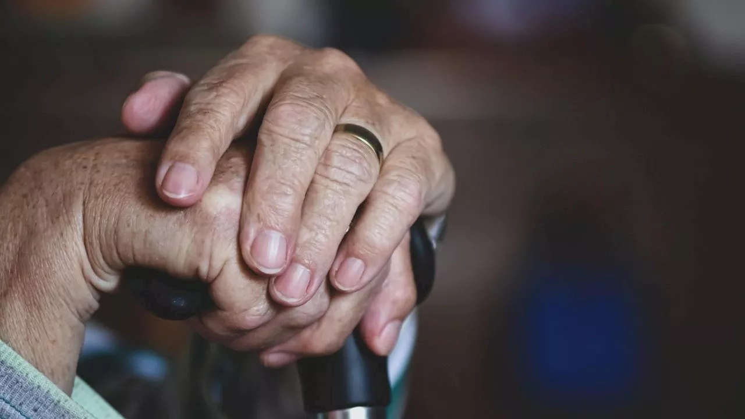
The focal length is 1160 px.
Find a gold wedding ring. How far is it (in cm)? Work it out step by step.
Location: (363, 138)
Edges: (340, 124), (382, 152)
Span in the image = sqrt((382 - 340)^2 + (152 - 124)^2) = 50 px
True span: about 2.0 cm
Distance from the camera = focal length * true span / span in the image = 1160 * 2.0 / 50 = 46.4 cm
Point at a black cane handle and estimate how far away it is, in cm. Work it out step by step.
Location: (315, 372)
Edges: (125, 285), (386, 358)
Span in the image = sqrt((386 - 125)^2 + (358 - 285)^2) = 271 px
True span: about 10.9 cm
Distance from the camera = focal length * true span / span in the image = 1160 * 10.9 / 271 = 46.7 cm
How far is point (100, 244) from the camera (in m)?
0.429
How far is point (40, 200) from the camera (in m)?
0.444
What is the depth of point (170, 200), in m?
0.413
